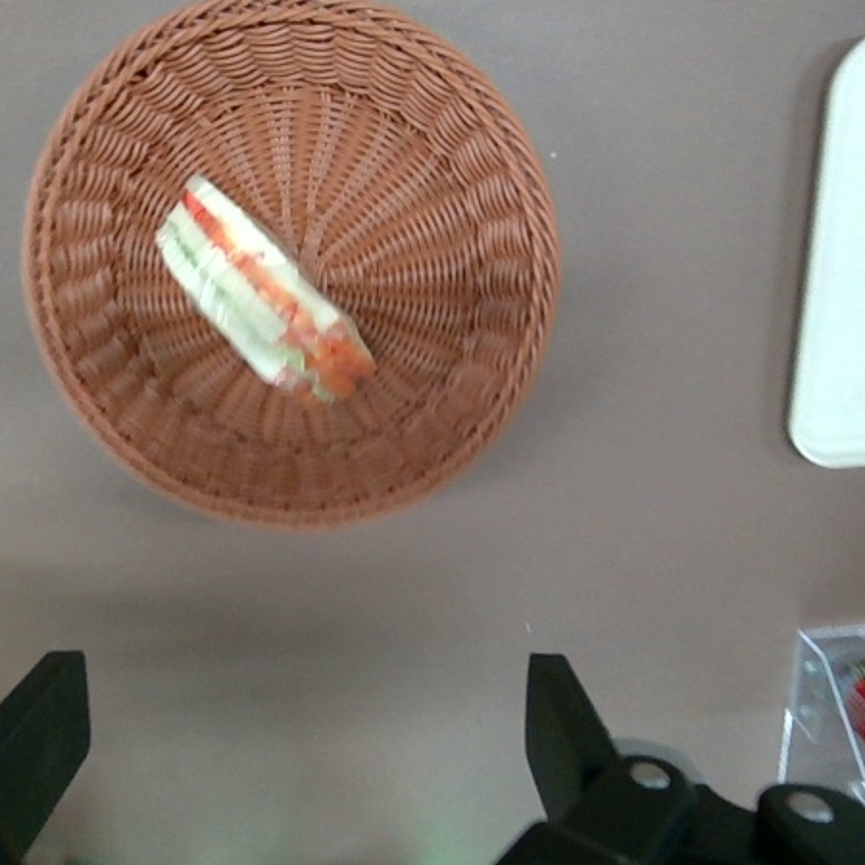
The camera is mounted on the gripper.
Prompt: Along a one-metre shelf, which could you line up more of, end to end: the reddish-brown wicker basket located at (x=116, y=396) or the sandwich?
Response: the sandwich

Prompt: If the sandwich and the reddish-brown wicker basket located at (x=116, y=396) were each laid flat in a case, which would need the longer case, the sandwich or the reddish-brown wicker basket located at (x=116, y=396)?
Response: the reddish-brown wicker basket

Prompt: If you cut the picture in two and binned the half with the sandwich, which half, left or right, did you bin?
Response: left

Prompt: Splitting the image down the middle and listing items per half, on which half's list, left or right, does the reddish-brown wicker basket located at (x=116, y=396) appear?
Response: left

